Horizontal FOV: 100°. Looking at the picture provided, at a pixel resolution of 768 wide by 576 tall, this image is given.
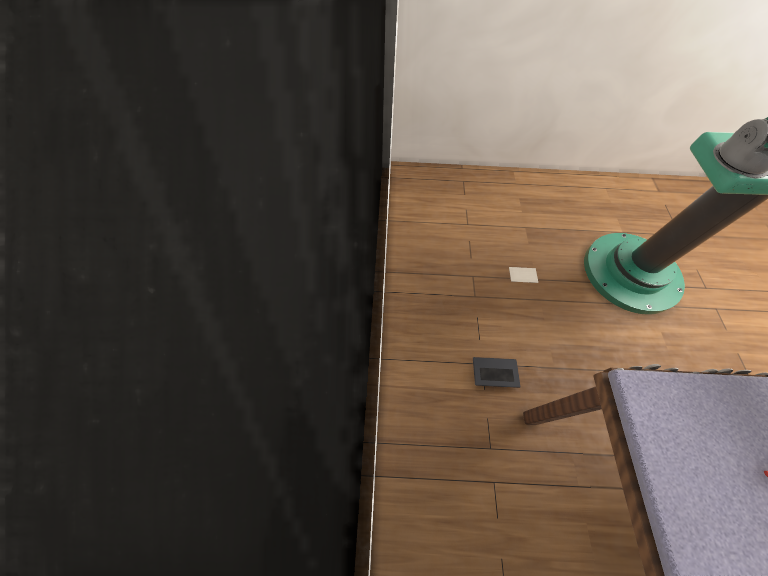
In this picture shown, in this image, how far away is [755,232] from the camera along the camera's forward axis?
6.947 feet

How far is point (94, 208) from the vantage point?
6.6 centimetres

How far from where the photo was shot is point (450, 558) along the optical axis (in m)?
1.28

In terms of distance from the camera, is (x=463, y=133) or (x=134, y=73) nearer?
(x=134, y=73)

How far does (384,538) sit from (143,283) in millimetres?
1593

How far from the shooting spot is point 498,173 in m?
2.32

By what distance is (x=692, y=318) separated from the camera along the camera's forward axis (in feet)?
5.94

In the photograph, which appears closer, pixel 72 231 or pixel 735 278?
pixel 72 231

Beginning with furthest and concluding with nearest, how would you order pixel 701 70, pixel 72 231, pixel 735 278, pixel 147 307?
pixel 735 278 → pixel 701 70 → pixel 147 307 → pixel 72 231

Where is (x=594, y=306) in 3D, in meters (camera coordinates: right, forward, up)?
(1.192, 1.831, -0.105)

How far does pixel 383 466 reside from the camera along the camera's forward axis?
1.43 m

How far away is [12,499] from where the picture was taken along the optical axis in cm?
5.4

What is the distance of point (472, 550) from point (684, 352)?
148.6cm

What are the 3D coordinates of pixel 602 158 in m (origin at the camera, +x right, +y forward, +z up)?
(1.526, 2.260, 0.905)

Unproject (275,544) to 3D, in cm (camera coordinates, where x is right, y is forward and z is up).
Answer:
(-6.8, 20.3, -16.1)

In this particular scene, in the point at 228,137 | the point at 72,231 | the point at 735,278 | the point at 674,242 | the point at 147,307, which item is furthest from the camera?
the point at 735,278

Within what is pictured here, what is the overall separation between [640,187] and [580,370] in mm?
1532

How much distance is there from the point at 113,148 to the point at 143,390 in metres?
0.06

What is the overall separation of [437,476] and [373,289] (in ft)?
3.11

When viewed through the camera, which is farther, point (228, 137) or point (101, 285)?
point (228, 137)

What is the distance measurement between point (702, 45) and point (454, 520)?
101.81 inches

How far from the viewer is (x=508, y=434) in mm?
1503

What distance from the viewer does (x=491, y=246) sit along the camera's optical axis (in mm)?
2014
